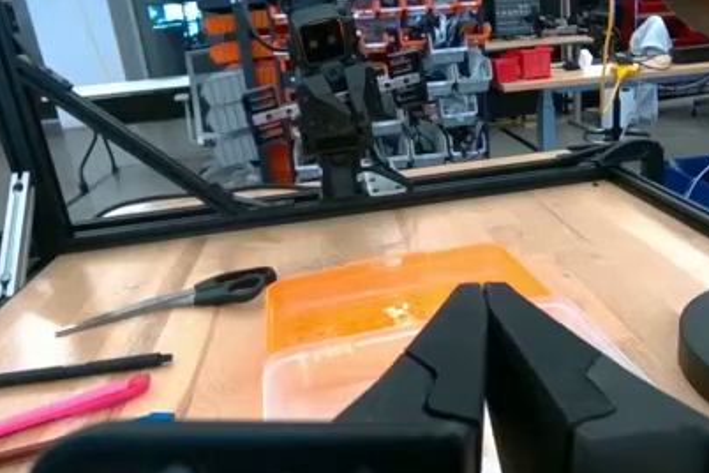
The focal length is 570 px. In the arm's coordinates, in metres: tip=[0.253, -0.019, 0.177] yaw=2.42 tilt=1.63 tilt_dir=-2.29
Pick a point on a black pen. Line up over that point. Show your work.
Black pen: pixel (136, 362)
Going straight down, the gripper lands: below the image
Offset right in the image: about -0.258 m
Offset up in the image: about 0.290 m
Image right, in the arm's axes = (cos(yaw), sin(yaw)) = (cos(2.42), sin(2.42)) = (-0.751, 0.661)
Image up, in the arm's axes = (-sin(yaw), cos(yaw)) = (-0.661, -0.751)
Move = offset right * image right + offset up * image up = -0.258 * (-0.751, 0.661) + 0.290 * (-0.661, -0.751) = (0.002, -0.388) m
Target = tip + move = (0.253, -0.019) + (0.002, -0.388) = (0.255, -0.407) m
Distance to move = sqrt(0.002^2 + (-0.388)^2) = 0.388 m
Already lined up (within 0.02 m)? 0.388 >= 0.02, so no
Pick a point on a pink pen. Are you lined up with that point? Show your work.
Pink pen: pixel (101, 397)
Going straight down, the gripper lands: below the image
Offset right in the image: about -0.261 m
Offset up in the image: about 0.243 m
Image right, in the arm's axes = (cos(yaw), sin(yaw)) = (cos(2.42), sin(2.42)) = (-0.751, 0.661)
Image up, in the arm's axes = (-sin(yaw), cos(yaw)) = (-0.661, -0.751)
Move = offset right * image right + offset up * image up = -0.261 * (-0.751, 0.661) + 0.243 * (-0.661, -0.751) = (0.035, -0.355) m
Target = tip + move = (0.253, -0.019) + (0.035, -0.355) = (0.288, -0.374) m
Distance to move = sqrt(0.035^2 + (-0.355)^2) = 0.357 m
Lined up (within 0.02 m)? 0.357 >= 0.02, so no
